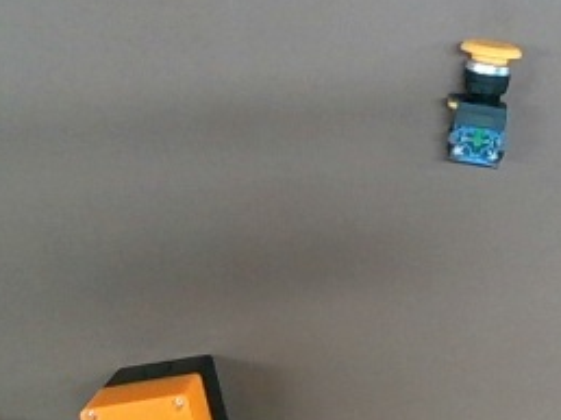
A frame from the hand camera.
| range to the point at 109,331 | 24.8 inches. |
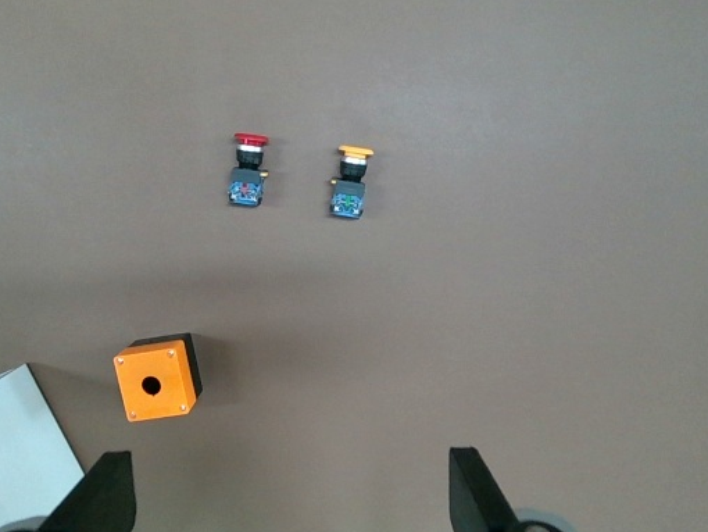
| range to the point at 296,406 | 25.8 inches. |
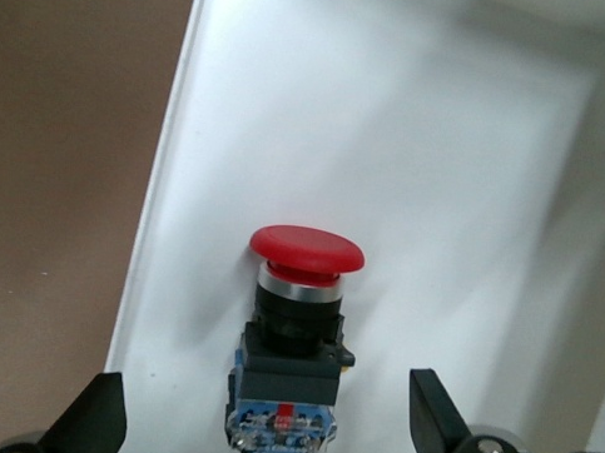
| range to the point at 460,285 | 7.8 inches. |
